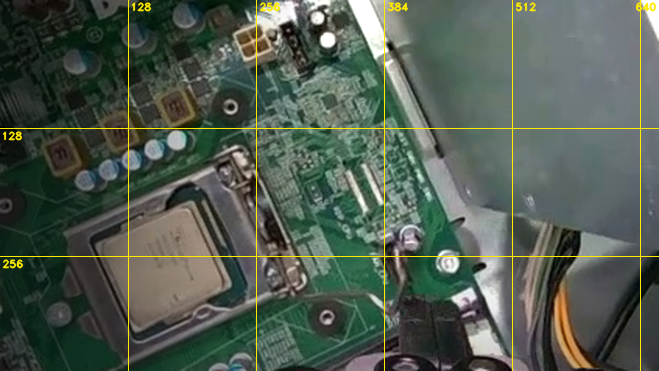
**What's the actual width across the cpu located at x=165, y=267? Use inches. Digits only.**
1.3

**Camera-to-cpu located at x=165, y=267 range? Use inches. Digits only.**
7.5

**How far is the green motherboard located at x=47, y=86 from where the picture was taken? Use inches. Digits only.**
7.7

